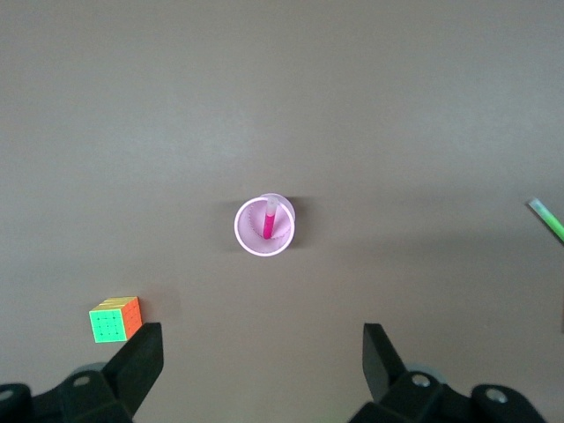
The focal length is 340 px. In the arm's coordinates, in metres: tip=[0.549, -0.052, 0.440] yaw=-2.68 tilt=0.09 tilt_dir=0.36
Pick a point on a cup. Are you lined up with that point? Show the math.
Cup: pixel (264, 226)
Going straight down, the gripper lands at: (301, 230)
Gap right in the image ≈ -0.060 m
Gap up in the image ≈ 0.013 m
Image right, in the arm's axes = (cos(yaw), sin(yaw)) = (cos(-2.68), sin(-2.68)) = (-0.895, -0.445)
Image up, in the arm's axes = (-sin(yaw), cos(yaw)) = (0.445, -0.895)
Move = gap right × image right + gap up × image up = -0.060 × (-0.895, -0.445) + 0.013 × (0.445, -0.895) = (0.059, 0.015) m
New position = tip + move = (0.549, -0.052) + (0.059, 0.015) = (0.608, -0.037) m
Length of the move = √(0.059² + 0.015²) = 0.061 m
Lined up (within 0.02 m)? 0.061 ≥ 0.02, so no
